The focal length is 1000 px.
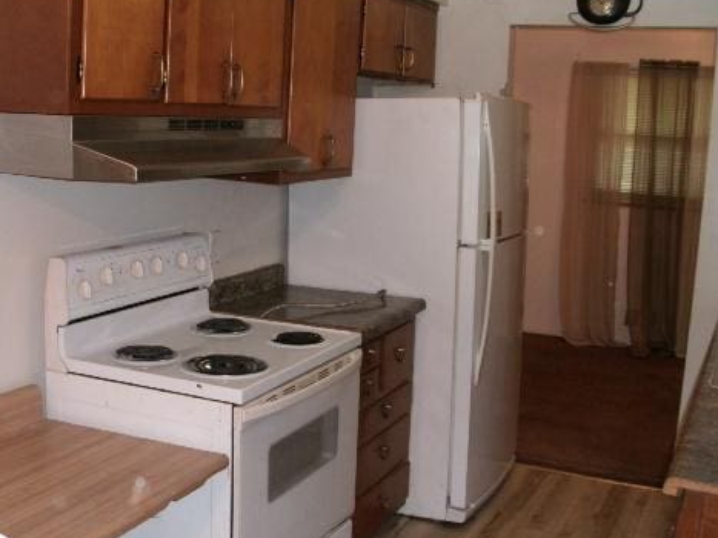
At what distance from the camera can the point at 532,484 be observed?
14.1ft

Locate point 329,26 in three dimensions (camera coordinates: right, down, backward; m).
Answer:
(-0.10, -0.82, -3.39)

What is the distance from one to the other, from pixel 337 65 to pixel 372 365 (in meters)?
1.05

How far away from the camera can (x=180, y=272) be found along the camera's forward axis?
121 inches

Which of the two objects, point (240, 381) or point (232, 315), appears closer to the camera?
point (240, 381)

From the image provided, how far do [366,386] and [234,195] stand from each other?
33.8 inches

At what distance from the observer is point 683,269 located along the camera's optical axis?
6.90 m

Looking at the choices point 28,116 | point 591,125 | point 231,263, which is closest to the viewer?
point 28,116

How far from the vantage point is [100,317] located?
275cm

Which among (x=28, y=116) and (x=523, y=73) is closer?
(x=28, y=116)

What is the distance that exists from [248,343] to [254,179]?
0.59 meters

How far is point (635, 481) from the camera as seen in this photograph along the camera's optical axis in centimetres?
442

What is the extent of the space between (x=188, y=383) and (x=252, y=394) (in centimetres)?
17

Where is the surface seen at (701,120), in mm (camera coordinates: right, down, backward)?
(2279, -985, -6797)

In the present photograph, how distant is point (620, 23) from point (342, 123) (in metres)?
1.46

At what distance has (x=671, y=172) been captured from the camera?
6900 mm

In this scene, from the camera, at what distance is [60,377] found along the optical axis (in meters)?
2.62

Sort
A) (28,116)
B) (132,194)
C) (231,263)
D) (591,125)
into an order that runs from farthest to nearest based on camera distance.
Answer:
(591,125) → (231,263) → (132,194) → (28,116)

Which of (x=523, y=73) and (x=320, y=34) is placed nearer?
(x=320, y=34)

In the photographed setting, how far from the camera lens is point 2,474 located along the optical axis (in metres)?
2.21

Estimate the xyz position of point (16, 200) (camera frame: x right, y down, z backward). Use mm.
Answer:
(-883, -177, -2533)

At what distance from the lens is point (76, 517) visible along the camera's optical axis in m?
1.98

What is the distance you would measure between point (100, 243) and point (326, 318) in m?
0.82
